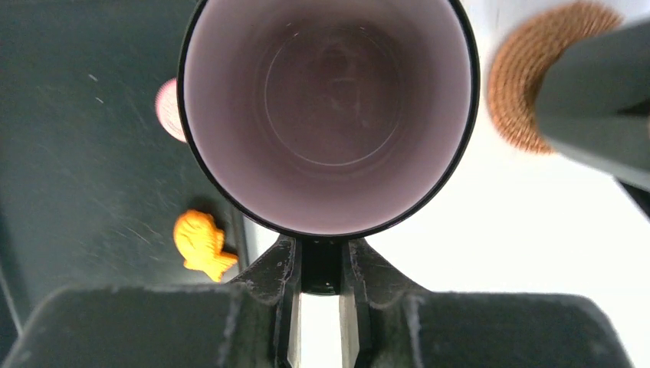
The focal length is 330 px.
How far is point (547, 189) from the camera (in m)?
0.246
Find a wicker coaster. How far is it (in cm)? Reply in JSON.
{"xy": [533, 47], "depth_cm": 21.8}
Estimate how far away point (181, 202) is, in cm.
25.9
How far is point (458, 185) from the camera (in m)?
0.248
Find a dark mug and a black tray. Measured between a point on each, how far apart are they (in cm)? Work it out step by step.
Dark mug: pixel (328, 84), depth ≈ 15.0 cm
Black tray: pixel (102, 179), depth ≈ 25.6 cm
Difference in the image plane ≈ 18.2 cm
Depth difference = 25.6 − 15.0 = 10.6 cm
Distance = √(difference in the image plane² + depth difference²) = √(18.2² + 10.6²) = 21.1 cm
